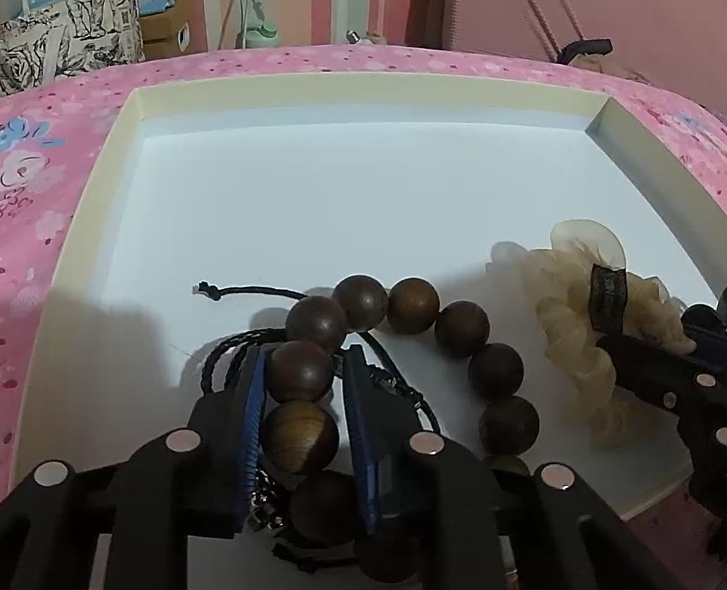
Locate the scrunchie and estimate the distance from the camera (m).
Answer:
[570, 292], 0.143 m

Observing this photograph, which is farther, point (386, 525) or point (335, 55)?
point (335, 55)

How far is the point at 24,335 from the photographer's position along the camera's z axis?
0.432 ft

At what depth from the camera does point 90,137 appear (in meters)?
0.216

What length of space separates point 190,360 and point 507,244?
14.5 centimetres

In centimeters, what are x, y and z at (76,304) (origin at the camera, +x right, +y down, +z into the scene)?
(-9.7, 0.5, 12.6)

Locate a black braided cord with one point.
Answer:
(232,354)

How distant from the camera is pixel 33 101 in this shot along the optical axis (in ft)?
0.787

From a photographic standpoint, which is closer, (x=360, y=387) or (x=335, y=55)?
(x=360, y=387)

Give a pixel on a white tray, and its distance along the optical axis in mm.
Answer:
(304, 102), 228 mm

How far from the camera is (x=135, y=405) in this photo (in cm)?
12.5

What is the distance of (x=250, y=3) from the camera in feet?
2.488

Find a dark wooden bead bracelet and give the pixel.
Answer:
(443, 327)

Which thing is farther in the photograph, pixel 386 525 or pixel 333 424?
pixel 333 424

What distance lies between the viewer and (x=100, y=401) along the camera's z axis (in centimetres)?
12.4

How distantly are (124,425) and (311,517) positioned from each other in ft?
0.227

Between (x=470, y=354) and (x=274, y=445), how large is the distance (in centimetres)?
7.3

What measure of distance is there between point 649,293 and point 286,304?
5.35 inches

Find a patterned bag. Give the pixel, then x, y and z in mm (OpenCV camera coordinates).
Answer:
(63,32), at (-377, -335, 384)

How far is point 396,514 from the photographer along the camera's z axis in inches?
2.77

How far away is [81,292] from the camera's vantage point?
130 millimetres

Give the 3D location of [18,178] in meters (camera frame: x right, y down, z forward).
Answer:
(-0.198, -0.065, 0.187)
